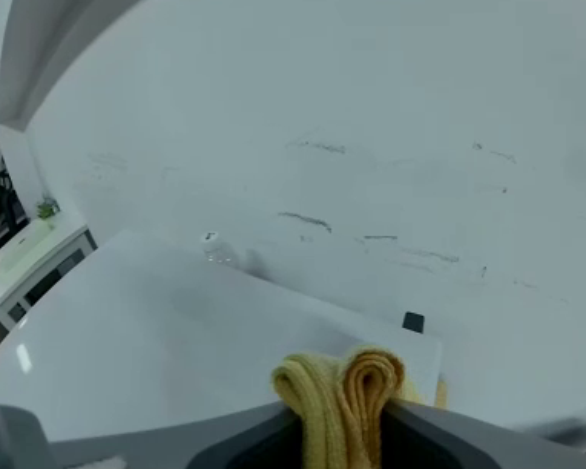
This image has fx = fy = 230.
i need the depth for the folded yellow cloth at 339,432
(1) 4.7 cm
(2) 6.6 cm
Answer:
(2) 6.6 cm
What's the camera's distance to pixel 293,267?
(1) 22.1 cm
(2) 37.8 cm
Answer:
(2) 37.8 cm
Say the depth of pixel 434,288.
(1) 47.9 cm
(2) 25.8 cm
Answer:
(2) 25.8 cm
